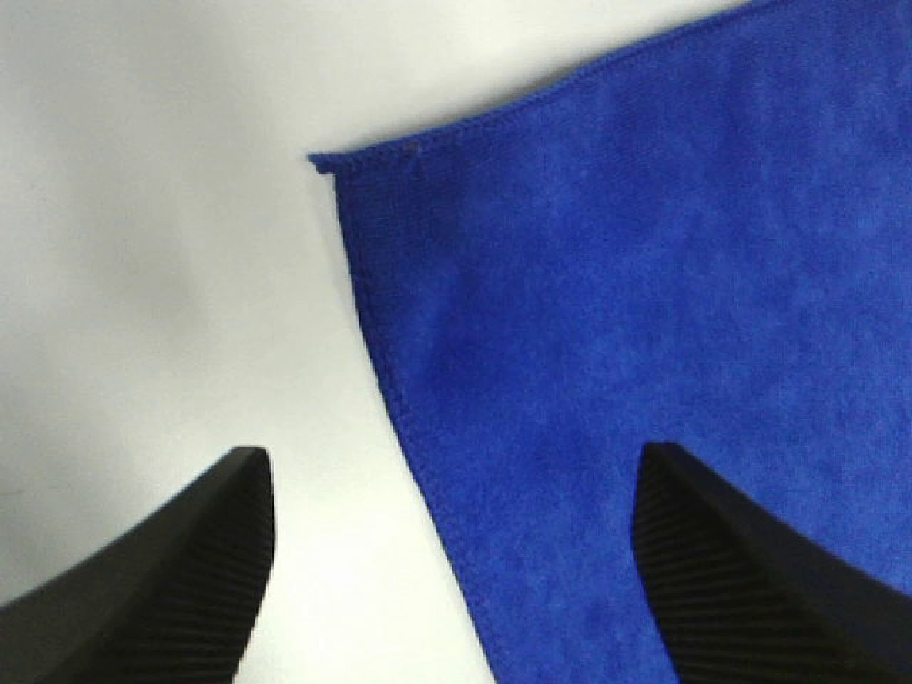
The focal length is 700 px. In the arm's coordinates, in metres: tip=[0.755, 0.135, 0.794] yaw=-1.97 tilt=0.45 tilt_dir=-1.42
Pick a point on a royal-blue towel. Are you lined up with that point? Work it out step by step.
Royal-blue towel: at (660, 248)
Where the gripper would land: (355, 404)
Offset right in the picture: about 0.093 m
Offset up in the picture: about 0.038 m
Picture right, in the arm's axes = (cos(yaw), sin(yaw)) = (cos(-1.97), sin(-1.97)) = (-0.389, -0.921)
Picture up, in the arm's axes = (-sin(yaw), cos(yaw)) = (0.921, -0.389)
Move = offset right * picture right + offset up * picture up = 0.093 * (-0.389, -0.921) + 0.038 * (0.921, -0.389) = (-0.001, -0.100) m
Goal = tip + move = (0.755, 0.135) + (-0.001, -0.100) = (0.754, 0.035) m
Distance to move = sqrt((-0.001)^2 + (-0.100)^2) = 0.100 m
Lined up (within 0.02 m)? 0.100 >= 0.02, so no
